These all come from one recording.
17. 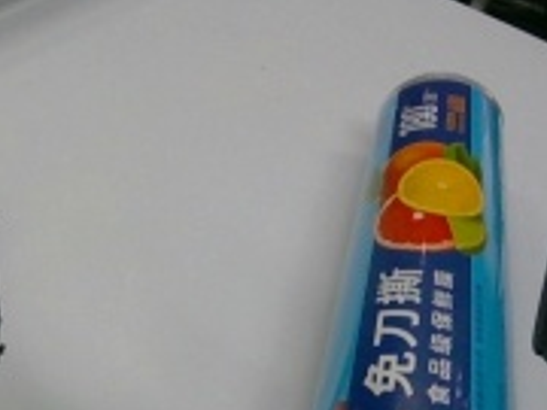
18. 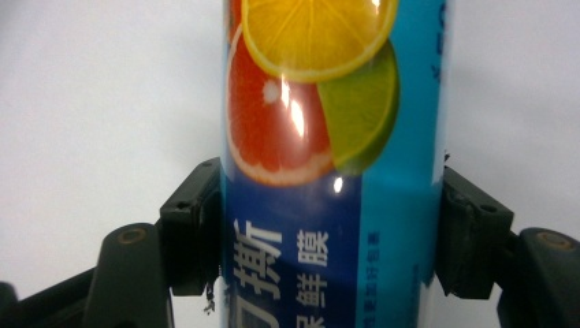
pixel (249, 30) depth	6.6 centimetres.
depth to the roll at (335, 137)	6.5 centimetres.
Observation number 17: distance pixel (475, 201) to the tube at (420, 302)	6.0 centimetres.
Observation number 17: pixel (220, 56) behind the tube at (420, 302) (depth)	18.4 centimetres.
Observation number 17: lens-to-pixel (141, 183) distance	29.9 centimetres.
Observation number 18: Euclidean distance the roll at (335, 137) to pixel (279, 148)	1.3 centimetres.
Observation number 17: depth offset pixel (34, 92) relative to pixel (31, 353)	10.3 centimetres.
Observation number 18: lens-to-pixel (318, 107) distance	6.5 centimetres.
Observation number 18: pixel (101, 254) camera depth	6.3 centimetres.
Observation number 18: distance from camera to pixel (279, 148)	6.7 centimetres.
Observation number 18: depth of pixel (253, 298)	7.4 centimetres.
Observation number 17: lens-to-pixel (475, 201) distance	25.2 centimetres.
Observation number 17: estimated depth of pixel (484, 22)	51.6 centimetres.
